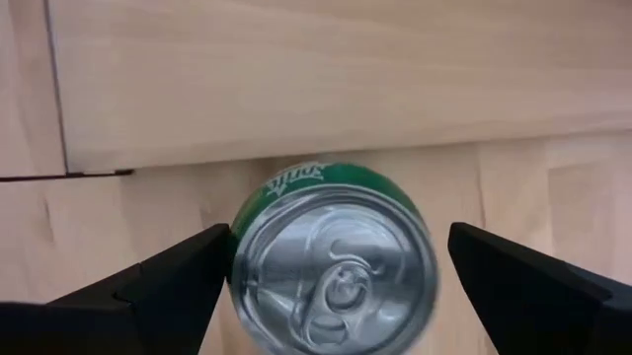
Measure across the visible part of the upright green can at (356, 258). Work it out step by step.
Physical size ≈ 6.1 cm
Opposite edges: (233, 258), (434, 258)
Size in the image = 434 − 233 = 201 px
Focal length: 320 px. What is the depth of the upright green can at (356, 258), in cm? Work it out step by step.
Depth = focal length × physical size ÷ size in the image = 320 × 6.1 ÷ 201 = 9.7 cm
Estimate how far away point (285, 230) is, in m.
0.093
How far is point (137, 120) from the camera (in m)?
0.165
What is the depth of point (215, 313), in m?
0.205
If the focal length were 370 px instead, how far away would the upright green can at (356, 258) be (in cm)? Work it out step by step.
Depth = focal length × physical size ÷ size in the image = 370 × 6.1 ÷ 201 = 11.2 cm
